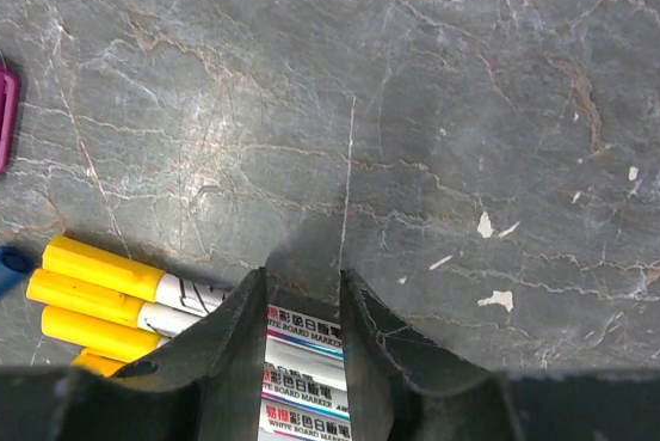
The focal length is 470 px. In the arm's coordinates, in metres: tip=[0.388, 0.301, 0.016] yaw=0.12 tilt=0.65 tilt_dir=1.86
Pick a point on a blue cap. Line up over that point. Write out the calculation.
Blue cap: pixel (5, 265)
Spot straight below the gripper: (305, 279)
Offset right in the image ≈ -0.100 m
Offset up in the image ≈ 0.003 m
Image right, in the arm's axes = (cos(yaw), sin(yaw)) = (cos(0.12), sin(0.12)) = (0.993, 0.120)
Image up, in the arm's axes = (-sin(yaw), cos(yaw)) = (-0.120, 0.993)
Move = offset right × image right + offset up × image up = -0.100 × (0.993, 0.120) + 0.003 × (-0.120, 0.993) = (-0.100, -0.009) m
Target = tip + move = (0.388, 0.301) + (-0.100, -0.009) = (0.288, 0.292) m
Length of the move = √((-0.100)² + (-0.009)²) = 0.100 m
Already lined up (within 0.02 m)? 0.100 ≥ 0.02, so no
